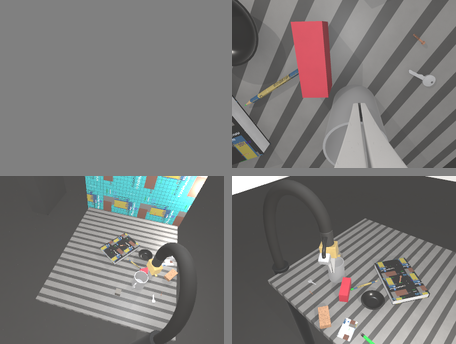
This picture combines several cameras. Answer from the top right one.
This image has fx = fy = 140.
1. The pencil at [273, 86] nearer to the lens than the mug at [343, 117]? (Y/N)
N
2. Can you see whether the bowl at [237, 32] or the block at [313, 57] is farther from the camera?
The bowl
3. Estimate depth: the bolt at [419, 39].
216 millimetres
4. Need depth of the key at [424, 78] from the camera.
241 millimetres
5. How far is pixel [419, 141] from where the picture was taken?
298 millimetres
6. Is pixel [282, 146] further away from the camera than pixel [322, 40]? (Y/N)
Y
